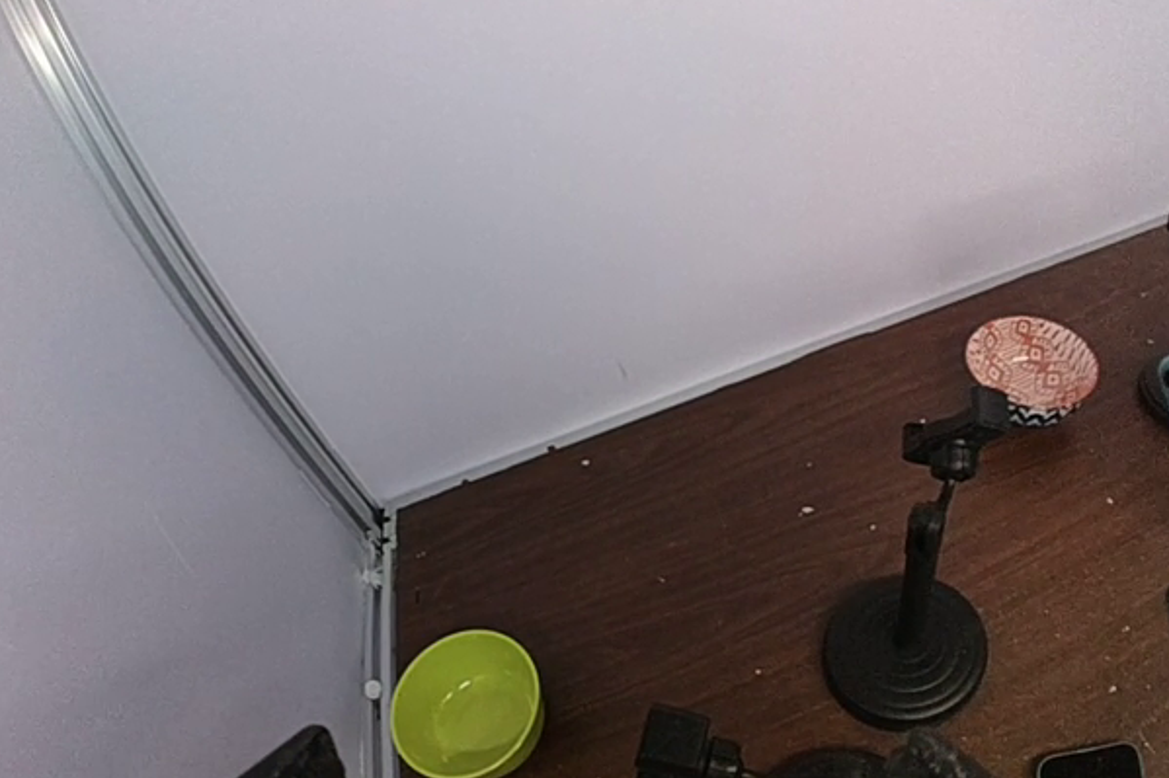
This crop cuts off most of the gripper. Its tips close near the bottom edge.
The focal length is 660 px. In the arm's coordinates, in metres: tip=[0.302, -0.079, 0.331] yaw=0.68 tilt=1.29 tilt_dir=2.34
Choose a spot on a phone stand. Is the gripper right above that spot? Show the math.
Phone stand: at (902, 640)
Going straight down, the gripper lands: below the picture
Gap right in the picture ≈ 0.105 m
Gap up in the picture ≈ 0.161 m
Picture right, in the arm's axes = (cos(yaw), sin(yaw)) = (cos(0.68), sin(0.68)) = (0.778, 0.629)
Picture up, in the arm's axes = (-sin(yaw), cos(yaw)) = (-0.629, 0.778)
Move = gap right * picture right + gap up * picture up = 0.105 * (0.778, 0.629) + 0.161 * (-0.629, 0.778) = (-0.020, 0.191) m
New position = tip + move = (0.302, -0.079) + (-0.020, 0.191) = (0.282, 0.112) m
Distance to move = sqrt((-0.020)^2 + 0.191^2) = 0.192 m
Lined up (within 0.02 m)? 0.192 >= 0.02, so no
